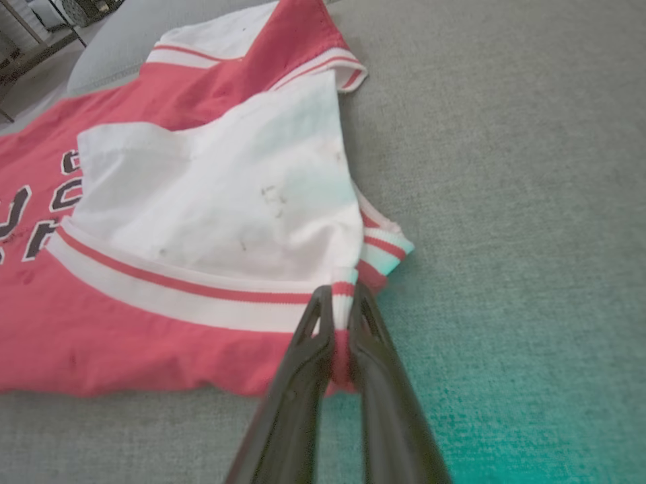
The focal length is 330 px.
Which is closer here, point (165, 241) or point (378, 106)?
point (165, 241)

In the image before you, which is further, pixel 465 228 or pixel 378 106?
pixel 378 106

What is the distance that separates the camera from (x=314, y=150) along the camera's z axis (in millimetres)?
138

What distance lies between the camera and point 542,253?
0.105 metres

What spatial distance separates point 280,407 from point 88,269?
0.395ft

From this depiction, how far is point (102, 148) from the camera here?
164 mm

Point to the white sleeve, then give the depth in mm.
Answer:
(229, 195), 132 mm

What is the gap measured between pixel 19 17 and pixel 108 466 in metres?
3.559

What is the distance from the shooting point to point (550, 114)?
138 millimetres

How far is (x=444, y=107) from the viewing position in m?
0.157

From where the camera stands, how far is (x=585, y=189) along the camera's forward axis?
0.372 ft

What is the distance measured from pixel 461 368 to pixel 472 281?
0.029m

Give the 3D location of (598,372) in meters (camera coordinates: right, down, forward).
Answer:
(0.076, 0.036, 0.084)

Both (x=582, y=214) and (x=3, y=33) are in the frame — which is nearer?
(x=582, y=214)

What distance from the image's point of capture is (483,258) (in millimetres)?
110

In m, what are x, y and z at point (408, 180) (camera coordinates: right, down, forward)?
(0.035, -0.025, 0.138)

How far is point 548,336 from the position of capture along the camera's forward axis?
3.61 inches

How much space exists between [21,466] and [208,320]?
94mm
